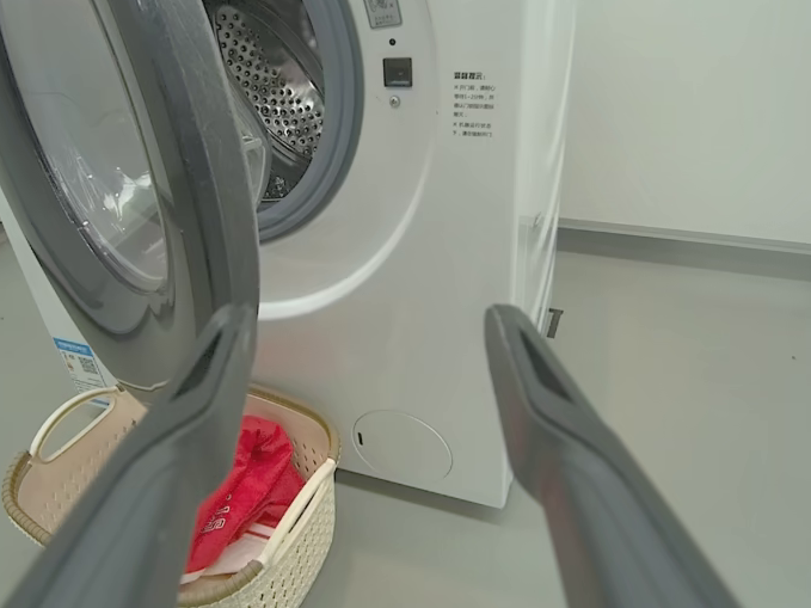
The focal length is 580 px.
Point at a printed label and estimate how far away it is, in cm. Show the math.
Location: (472, 105)
Edge pixels: (473, 71), (473, 136)
Size in the image = 136 - 71 = 65 px
Actual size ~ 3.9 cm
Depth = focal length * actual size / size in the image = 580 * 3.9 / 65 = 34.8 cm
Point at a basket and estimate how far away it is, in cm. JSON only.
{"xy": [238, 607], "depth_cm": 41.2}
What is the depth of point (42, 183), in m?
0.530
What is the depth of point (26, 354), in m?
0.926
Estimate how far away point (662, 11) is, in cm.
72.9
